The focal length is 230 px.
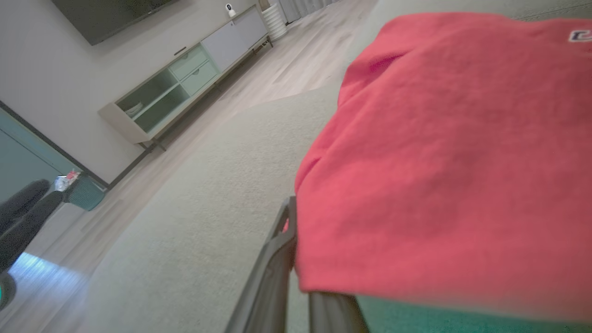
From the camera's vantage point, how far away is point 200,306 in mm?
192

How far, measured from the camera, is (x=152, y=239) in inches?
12.01

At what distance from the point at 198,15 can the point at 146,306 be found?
3.093 metres

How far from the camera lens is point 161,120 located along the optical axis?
1.944 metres

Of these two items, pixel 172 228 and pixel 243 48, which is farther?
pixel 243 48

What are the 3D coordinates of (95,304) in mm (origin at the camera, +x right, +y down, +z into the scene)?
(-271, 161, 296)

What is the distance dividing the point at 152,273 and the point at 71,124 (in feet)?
7.160

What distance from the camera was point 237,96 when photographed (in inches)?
80.39

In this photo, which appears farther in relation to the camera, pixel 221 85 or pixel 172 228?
pixel 221 85

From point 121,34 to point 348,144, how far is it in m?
2.691

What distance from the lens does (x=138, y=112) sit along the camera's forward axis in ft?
5.936

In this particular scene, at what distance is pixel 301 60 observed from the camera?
1.921 meters

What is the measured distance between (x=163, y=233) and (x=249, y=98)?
68.93 inches

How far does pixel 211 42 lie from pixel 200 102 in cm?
66.8

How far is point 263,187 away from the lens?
0.814 feet

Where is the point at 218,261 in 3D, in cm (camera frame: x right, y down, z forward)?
(-7.4, 7.1, 21.3)

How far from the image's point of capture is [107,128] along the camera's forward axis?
1854 millimetres

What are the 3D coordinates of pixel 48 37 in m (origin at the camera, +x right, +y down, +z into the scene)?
(-1.802, -1.074, 1.522)

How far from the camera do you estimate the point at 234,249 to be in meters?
0.211

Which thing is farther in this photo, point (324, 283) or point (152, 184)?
point (152, 184)

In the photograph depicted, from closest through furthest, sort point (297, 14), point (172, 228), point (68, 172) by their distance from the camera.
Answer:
point (172, 228), point (68, 172), point (297, 14)

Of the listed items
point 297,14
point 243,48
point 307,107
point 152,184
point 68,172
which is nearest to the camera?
point 307,107

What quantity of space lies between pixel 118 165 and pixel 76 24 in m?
1.107
